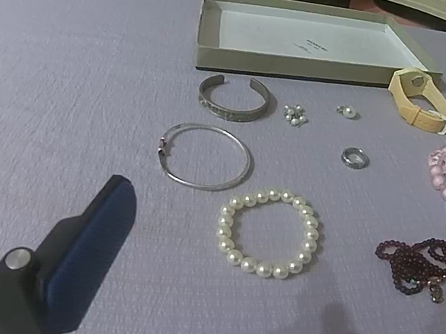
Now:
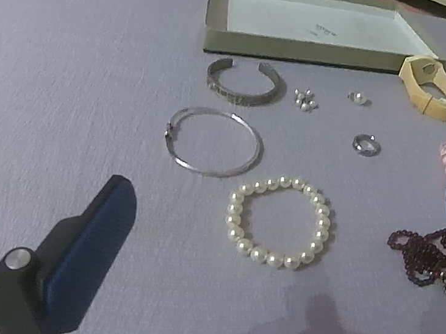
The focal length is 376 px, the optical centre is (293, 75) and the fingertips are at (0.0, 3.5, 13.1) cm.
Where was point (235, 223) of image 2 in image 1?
[225, 235]
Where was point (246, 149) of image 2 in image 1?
[237, 164]
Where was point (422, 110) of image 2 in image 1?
[411, 121]
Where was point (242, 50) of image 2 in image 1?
[233, 67]
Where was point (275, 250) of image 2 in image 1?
[264, 261]
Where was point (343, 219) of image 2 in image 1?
[331, 230]
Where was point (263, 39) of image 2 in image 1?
[255, 56]
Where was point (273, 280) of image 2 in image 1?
[262, 288]
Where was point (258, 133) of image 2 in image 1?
[248, 148]
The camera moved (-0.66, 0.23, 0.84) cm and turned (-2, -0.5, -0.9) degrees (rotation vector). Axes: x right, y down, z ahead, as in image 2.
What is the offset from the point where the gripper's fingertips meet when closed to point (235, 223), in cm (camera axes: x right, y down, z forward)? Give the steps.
Match in image 1: (225, 235)
Lens distortion: too large to triangulate
Depth ≈ 20.9 cm
Right of the camera ≈ -3.5 cm
Down from the camera ≈ 8.8 cm
From the fingertips = (right, down, depth) − fingertips = (-3.5, 8.8, 20.9) − (0.0, 3.5, 13.1) = (-3.5, 5.3, 7.8) cm
Is that point where the fingertips would close? no
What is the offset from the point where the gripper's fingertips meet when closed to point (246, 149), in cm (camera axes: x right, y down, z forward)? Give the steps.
Match in image 1: (237, 164)
Lens distortion: small
Corrected for the turn = (237, 164) rotated by (2, 0.5, 0.9) degrees = (239, 149)
Parallax in x = 239 − 246 = -7 px, too small to triangulate
Depth ≈ 27.4 cm
Right of the camera = (x − centre x) × depth ÷ focal length = (246 − 293) × 27.4 ÷ 376 = -3.4 cm
Down from the camera = (y − centre y) × depth ÷ focal length = (149 − 75) × 27.4 ÷ 376 = 5.4 cm
From the fingertips = (right, down, depth) − fingertips = (-3.4, 5.4, 27.4) − (0.0, 3.5, 13.1) = (-3.4, 1.9, 14.3) cm
Is that point where the fingertips would close? no
